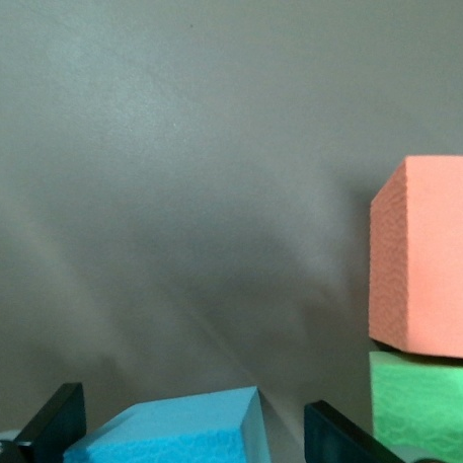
> If a scanner bar swept this photo starting at its right side, which would it pass over sooner, the light blue block near (205, 440) or the orange block near (459, 223)?
the orange block
> Suppose someone pokes the orange block near (459, 223) so it slides left in the picture; does it go away from the centre or toward the centre of the frame?
toward the centre
> Using the usual image convention with the origin at the top-left corner, which has a greater row index: the orange block near (459, 223) or the light blue block near (205, 440)?
the light blue block
> With y measured upward from the image's bottom edge, which of the orange block near (459, 223) or the light blue block near (205, 440) comes first when sorting by y ascending?
the light blue block
